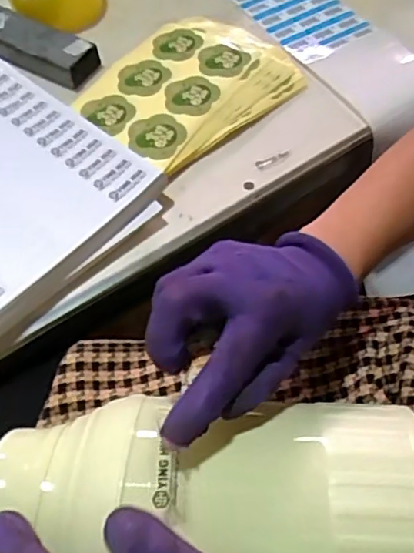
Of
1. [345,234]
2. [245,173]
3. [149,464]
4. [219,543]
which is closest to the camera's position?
[219,543]

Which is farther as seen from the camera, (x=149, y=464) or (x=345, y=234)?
(x=345, y=234)

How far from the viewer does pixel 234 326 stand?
315 millimetres

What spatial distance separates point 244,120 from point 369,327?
23.5 centimetres

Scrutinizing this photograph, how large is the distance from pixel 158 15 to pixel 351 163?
0.976 ft

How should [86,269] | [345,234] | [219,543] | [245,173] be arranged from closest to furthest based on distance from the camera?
[219,543] < [345,234] < [86,269] < [245,173]

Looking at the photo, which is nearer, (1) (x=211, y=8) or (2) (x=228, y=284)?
(2) (x=228, y=284)

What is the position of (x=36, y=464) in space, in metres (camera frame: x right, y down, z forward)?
(-0.100, 0.110, 0.362)

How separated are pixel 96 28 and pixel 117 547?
0.548m

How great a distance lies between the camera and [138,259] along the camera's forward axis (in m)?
0.488

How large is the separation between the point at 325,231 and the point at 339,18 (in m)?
0.360

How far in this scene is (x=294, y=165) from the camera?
1.727ft

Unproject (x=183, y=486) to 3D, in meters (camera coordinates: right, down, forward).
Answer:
(-0.011, 0.109, 0.313)

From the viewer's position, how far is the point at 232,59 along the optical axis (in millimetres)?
566

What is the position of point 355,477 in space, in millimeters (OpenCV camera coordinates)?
(81, 108, 313)

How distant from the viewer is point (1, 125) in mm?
529

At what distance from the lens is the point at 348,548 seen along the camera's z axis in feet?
0.983

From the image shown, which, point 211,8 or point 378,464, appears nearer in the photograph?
point 378,464

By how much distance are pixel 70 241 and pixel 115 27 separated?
311 mm

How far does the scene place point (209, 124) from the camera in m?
0.532

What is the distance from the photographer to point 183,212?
504 mm

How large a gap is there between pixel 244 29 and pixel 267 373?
43.6 cm

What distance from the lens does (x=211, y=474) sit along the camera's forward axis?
318 millimetres
